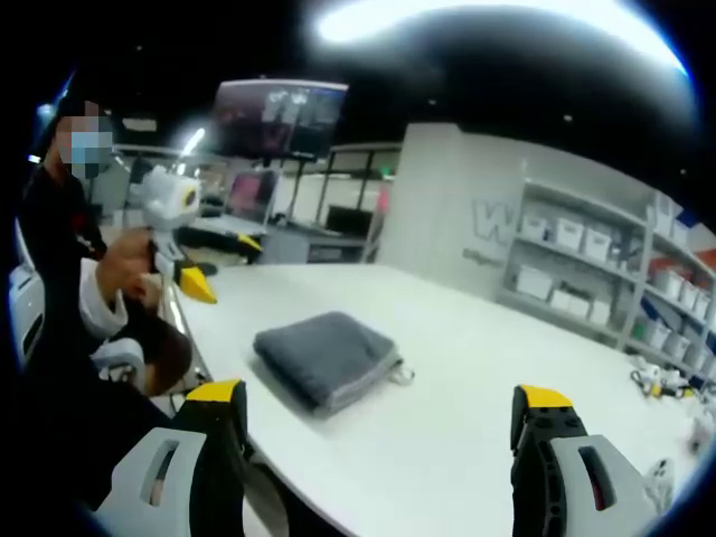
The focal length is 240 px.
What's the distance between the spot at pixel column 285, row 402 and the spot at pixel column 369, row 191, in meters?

4.09

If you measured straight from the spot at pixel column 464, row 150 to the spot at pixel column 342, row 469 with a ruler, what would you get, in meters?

3.37

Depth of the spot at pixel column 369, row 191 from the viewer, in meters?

4.00

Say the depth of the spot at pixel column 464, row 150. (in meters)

2.67

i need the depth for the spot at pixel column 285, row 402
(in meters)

0.26

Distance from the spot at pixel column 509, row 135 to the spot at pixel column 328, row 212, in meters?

3.22

